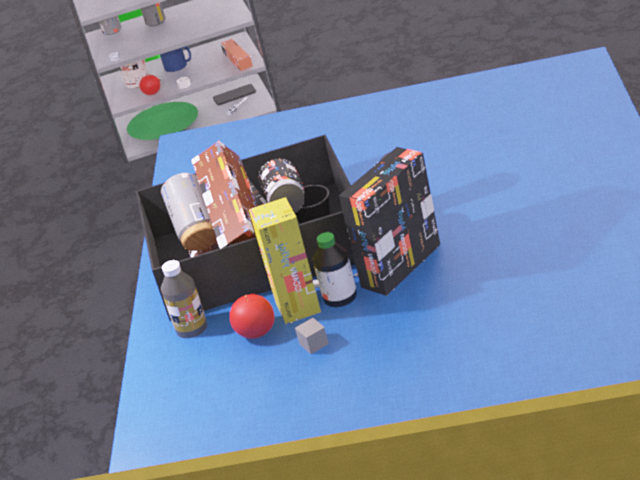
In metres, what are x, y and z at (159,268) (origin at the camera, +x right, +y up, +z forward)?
(-0.291, -0.052, 2.316)

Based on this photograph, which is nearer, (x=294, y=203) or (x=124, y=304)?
(x=294, y=203)

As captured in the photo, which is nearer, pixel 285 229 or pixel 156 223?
pixel 285 229

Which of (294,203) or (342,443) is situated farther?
(294,203)

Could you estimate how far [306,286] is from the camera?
7.445ft

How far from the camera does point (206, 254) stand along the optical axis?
232.2cm

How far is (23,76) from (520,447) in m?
3.969

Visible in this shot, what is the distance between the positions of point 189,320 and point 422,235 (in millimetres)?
453

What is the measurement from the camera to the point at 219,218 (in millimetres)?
2376

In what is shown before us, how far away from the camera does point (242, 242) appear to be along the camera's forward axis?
2328 mm

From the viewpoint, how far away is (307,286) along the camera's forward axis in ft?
7.447

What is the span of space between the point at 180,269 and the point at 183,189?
0.203 metres

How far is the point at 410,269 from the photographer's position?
7.686 feet

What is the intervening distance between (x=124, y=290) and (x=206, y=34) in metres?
0.944

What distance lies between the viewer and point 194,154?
288.7cm

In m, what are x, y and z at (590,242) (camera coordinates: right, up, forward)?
(0.489, -0.005, 2.310)

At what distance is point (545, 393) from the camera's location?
6.604ft
